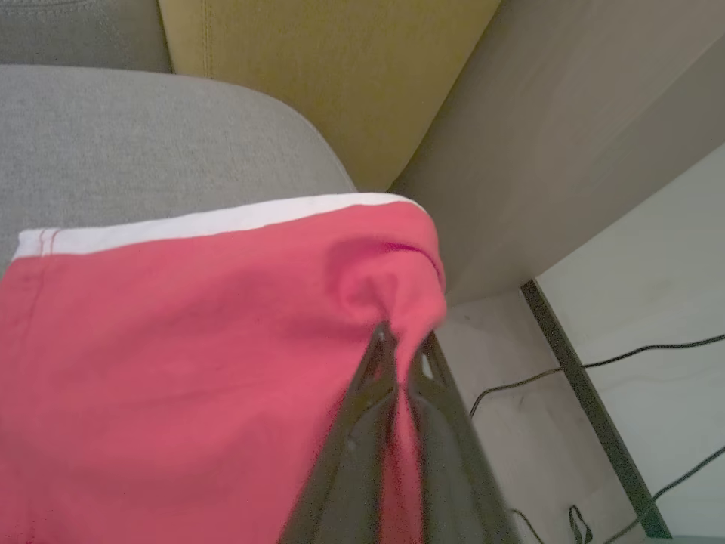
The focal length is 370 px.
Does the yellow backrest located at 306,75 lie farther from the camera than the grey cushion located at 66,136?
yes
What's the range from the camera to the spot at 207,360 (cm)?
14.0
does the spot at 44,236 exceed 10 centimeters in distance from the camera
yes
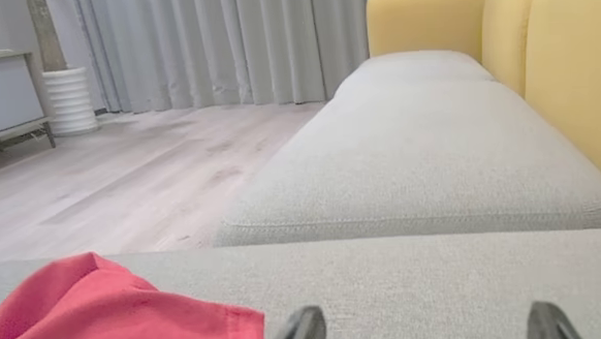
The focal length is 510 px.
Does the white ribbed pot located at 68,100 lie farther from the camera than the spot at 537,43?
yes
What's the range from the camera to the spot at 242,3 (cm)?
387.1
does the spot at 171,202 exceed 260 centimeters in distance from the camera
no
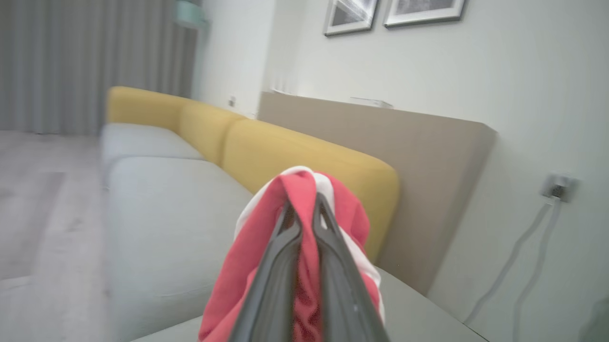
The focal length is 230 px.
Does the spot at 213,225 lie farther from the camera than the spot at 198,256?
yes
What's the range from the camera to the spot at 537,104 (cm)?
85.4
does the spot at 141,308 exceed 30 centimeters in distance from the camera
yes
